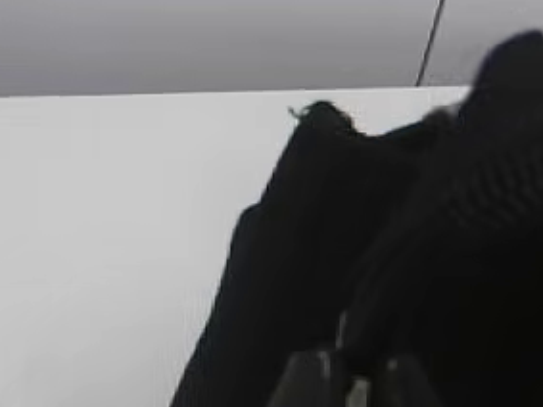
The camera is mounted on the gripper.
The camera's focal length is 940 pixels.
the point at (25, 123) depth from viewpoint	52 cm.
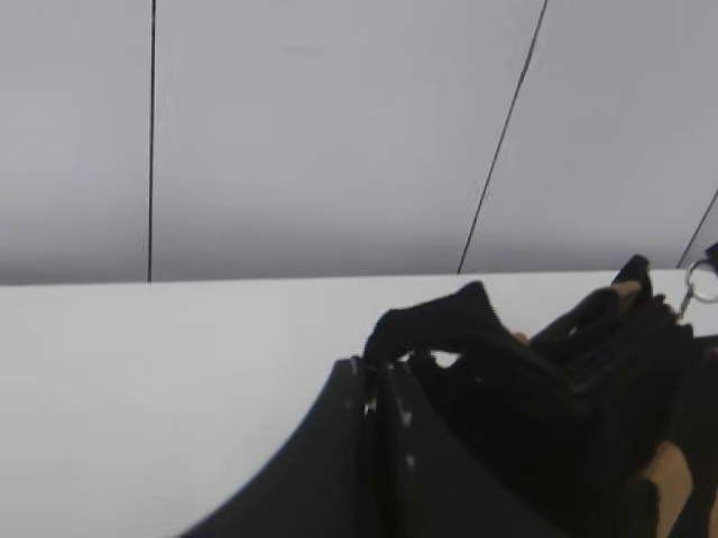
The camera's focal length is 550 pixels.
the point at (524, 243) depth from viewpoint	68 cm.
